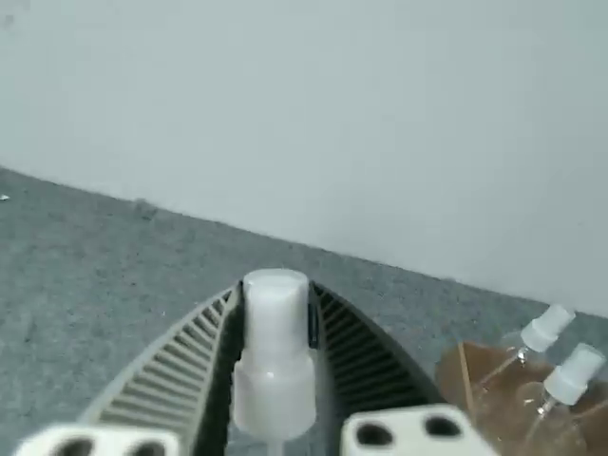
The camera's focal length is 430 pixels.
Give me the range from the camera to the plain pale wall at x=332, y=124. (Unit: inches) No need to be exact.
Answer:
17
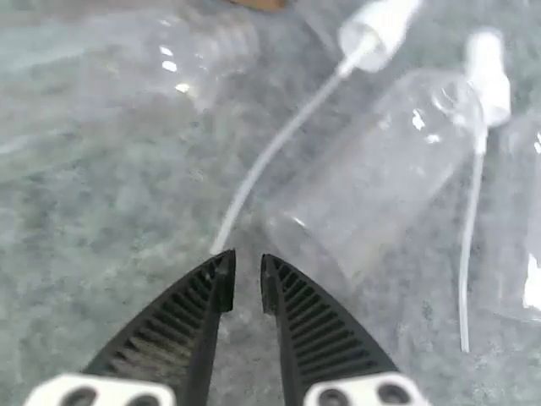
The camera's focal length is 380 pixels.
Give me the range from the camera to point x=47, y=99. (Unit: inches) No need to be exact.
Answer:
5
